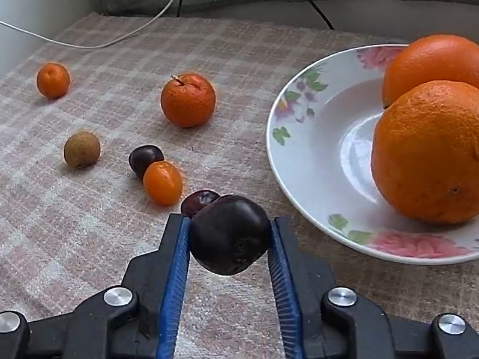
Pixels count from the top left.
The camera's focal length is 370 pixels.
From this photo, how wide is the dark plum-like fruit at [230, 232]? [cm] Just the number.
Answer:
2.8
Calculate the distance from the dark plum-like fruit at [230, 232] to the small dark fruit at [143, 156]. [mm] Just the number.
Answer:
138
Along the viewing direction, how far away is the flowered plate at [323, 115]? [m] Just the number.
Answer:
0.237
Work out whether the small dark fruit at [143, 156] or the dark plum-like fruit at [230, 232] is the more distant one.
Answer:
small dark fruit
